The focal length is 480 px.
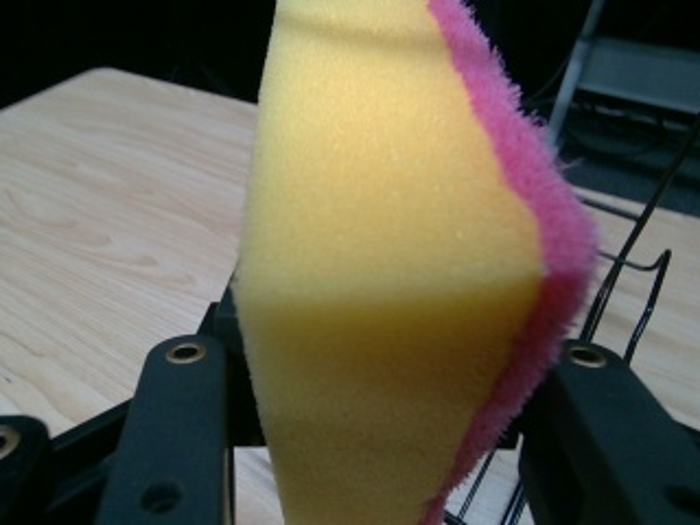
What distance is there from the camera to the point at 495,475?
0.231m

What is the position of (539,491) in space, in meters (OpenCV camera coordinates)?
(0.028, 0.034, 0.073)

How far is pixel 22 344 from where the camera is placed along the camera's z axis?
28.3 cm

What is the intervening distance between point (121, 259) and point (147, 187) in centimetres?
9.2

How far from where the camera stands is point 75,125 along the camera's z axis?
48.5 cm

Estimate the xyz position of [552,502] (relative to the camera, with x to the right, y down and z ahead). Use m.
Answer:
(0.029, 0.034, 0.069)

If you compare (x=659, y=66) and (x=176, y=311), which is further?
(x=659, y=66)

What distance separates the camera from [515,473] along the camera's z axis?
0.233 meters

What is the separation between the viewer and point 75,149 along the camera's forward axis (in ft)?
1.474

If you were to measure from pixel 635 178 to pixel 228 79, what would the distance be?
4.478 feet

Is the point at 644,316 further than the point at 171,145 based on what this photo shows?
No

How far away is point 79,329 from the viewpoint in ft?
0.956

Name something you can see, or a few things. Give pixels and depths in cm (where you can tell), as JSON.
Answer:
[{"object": "sponge", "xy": [392, 285]}, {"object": "rack", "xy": [639, 267], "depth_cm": 32.6}]

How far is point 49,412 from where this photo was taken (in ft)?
0.822

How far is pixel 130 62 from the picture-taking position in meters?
1.332

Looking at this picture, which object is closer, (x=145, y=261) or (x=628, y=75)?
(x=145, y=261)

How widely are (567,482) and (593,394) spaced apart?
0.49 inches

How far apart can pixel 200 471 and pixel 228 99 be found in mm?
530
